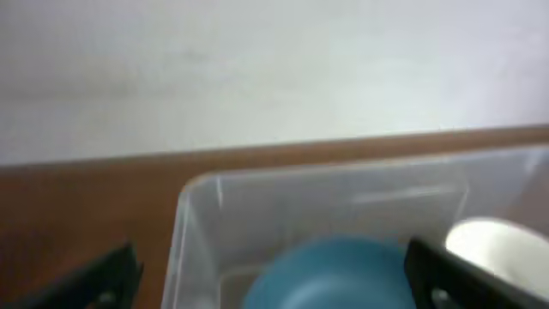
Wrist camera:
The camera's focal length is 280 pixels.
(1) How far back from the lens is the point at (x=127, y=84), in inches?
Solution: approximately 16.8 inches
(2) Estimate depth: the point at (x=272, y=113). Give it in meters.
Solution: approximately 0.490 meters
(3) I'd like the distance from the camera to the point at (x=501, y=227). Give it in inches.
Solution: approximately 11.3 inches
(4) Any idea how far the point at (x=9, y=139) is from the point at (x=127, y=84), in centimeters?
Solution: approximately 22.3 centimeters
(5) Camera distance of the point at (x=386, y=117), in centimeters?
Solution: approximately 52.7 centimeters
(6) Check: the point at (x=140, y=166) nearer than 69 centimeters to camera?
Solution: yes
